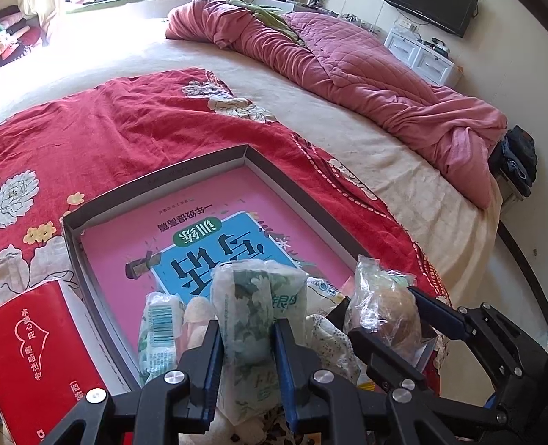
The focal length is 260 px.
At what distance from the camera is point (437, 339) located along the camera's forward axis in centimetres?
19.8

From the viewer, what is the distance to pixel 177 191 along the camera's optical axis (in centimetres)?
26.3

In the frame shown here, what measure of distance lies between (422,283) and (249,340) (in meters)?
0.252

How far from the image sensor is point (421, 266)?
28.3 centimetres

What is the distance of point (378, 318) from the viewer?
0.438ft

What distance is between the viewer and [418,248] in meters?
0.296

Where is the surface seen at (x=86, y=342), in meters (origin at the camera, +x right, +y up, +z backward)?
(-0.093, -0.057, -0.094)

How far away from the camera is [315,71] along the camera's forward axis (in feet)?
1.931

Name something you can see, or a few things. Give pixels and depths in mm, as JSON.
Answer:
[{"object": "tissue pack", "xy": [257, 316], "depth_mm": 101}]

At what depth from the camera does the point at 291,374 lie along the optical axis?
0.244 ft

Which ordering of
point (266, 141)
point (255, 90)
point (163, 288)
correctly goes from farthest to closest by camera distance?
point (255, 90)
point (266, 141)
point (163, 288)

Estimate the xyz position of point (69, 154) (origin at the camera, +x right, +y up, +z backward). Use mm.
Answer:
(-282, 110, -274)

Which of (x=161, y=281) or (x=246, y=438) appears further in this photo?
(x=161, y=281)

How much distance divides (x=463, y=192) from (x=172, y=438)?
679 millimetres

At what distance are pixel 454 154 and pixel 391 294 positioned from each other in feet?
1.787

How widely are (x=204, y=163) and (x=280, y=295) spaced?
0.209 metres

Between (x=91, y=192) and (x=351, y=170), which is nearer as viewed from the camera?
(x=91, y=192)

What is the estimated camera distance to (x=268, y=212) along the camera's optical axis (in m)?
0.280
